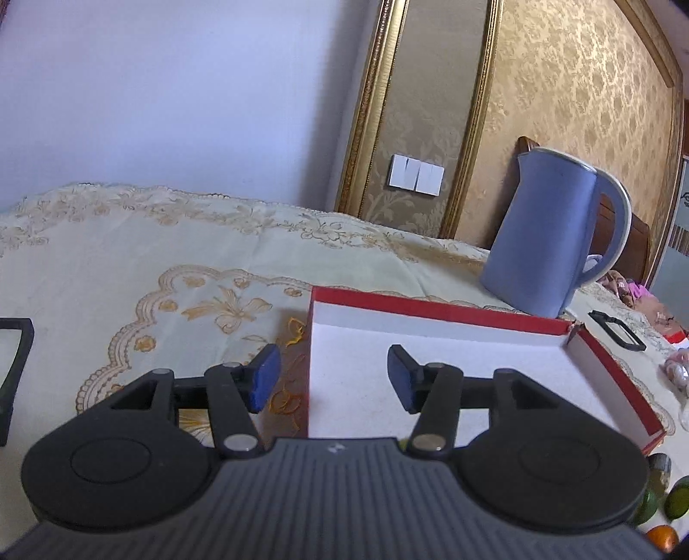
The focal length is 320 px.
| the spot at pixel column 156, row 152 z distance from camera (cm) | 73 |
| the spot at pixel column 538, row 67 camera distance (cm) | 85 |
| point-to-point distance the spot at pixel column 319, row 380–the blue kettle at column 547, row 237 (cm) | 35 |
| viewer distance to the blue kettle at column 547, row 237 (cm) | 36 |
